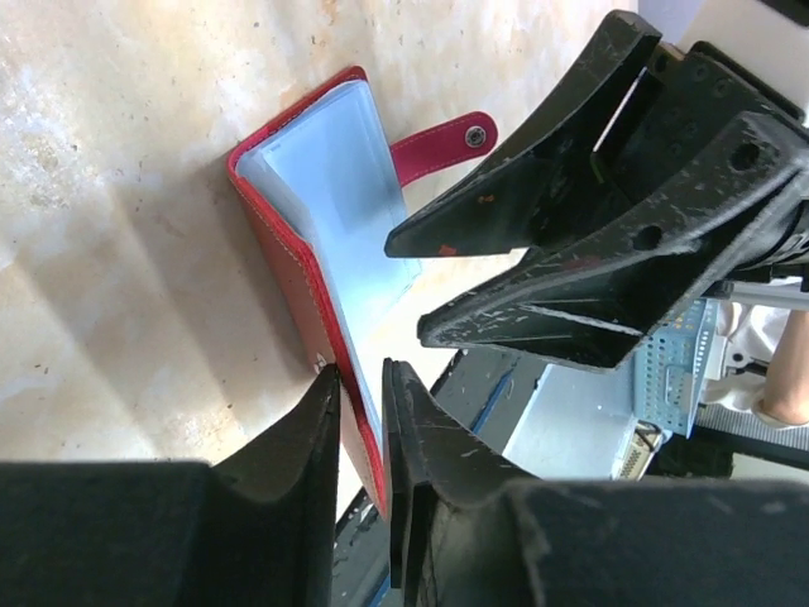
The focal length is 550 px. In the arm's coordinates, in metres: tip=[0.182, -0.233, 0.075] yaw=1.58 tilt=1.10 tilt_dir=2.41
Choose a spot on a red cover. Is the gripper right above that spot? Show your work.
Red cover: at (436, 148)
Going straight down, the gripper lands at: (218, 341)
Error right in the image ≈ 0.104 m
Error up in the image ≈ 0.073 m
Image right, in the arm's axes = (cos(yaw), sin(yaw)) = (cos(1.58), sin(1.58)) = (-0.009, 1.000)
Image up, in the arm's axes = (-sin(yaw), cos(yaw)) = (-1.000, -0.009)
Move = error right × image right + error up × image up = 0.104 × (-0.009, 1.000) + 0.073 × (-1.000, -0.009) = (-0.074, 0.103) m
New position = tip + move = (0.182, -0.233) + (-0.074, 0.103) = (0.108, -0.130) m
Distance to move = √((-0.074)² + 0.103²) = 0.127 m
Lined up (within 0.02 m)? 0.127 ≥ 0.02, so no
